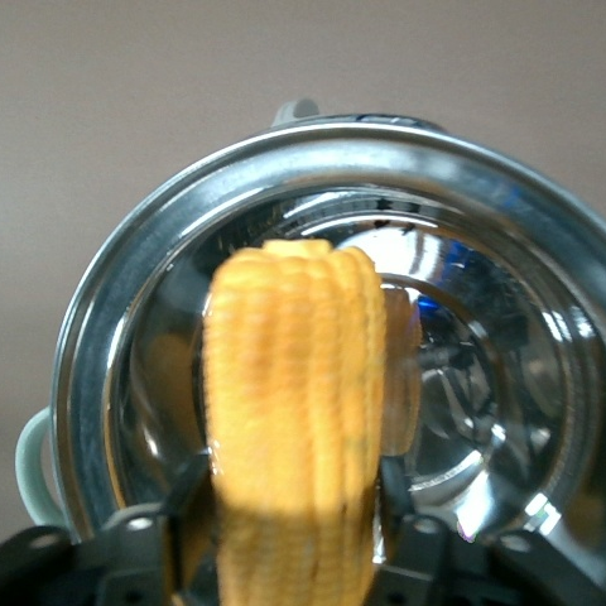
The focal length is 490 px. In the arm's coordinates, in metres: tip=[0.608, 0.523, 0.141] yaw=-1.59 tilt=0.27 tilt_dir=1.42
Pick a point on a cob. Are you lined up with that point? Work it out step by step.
Cob: at (292, 404)
Spot straight below the gripper: (299, 482)
Gap right in the image ~ 0.005 m
Gap up in the image ~ 0.033 m
Image right, in the arm's axes = (cos(yaw), sin(yaw)) = (cos(-1.59), sin(-1.59)) = (-0.019, -1.000)
Image up, in the arm's axes = (-sin(yaw), cos(yaw)) = (1.000, -0.019)
Move = gap right * image right + gap up * image up = 0.005 * (-0.019, -1.000) + 0.033 * (1.000, -0.019) = (0.033, -0.006) m
New position = tip + move = (0.608, 0.523) + (0.033, -0.006) = (0.641, 0.517) m
Distance to move = sqrt(0.033**2 + (-0.006)**2) = 0.034 m
Lined up (within 0.02 m)? 0.034 >= 0.02, so no
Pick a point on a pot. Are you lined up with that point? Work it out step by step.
Pot: at (581, 291)
Spot straight below the gripper: (299, 482)
Gap right in the image ~ 0.091 m
Gap up in the image ~ 0.063 m
Image right, in the arm's axes = (cos(yaw), sin(yaw)) = (cos(-1.59), sin(-1.59)) = (-0.019, -1.000)
Image up, in the arm's axes = (-sin(yaw), cos(yaw)) = (1.000, -0.019)
Move = gap right * image right + gap up * image up = 0.091 * (-0.019, -1.000) + 0.063 * (1.000, -0.019) = (0.061, -0.092) m
New position = tip + move = (0.608, 0.523) + (0.061, -0.092) = (0.669, 0.431) m
Distance to move = sqrt(0.061**2 + (-0.092)**2) = 0.110 m
Lined up (within 0.02 m)? 0.110 >= 0.02, so no
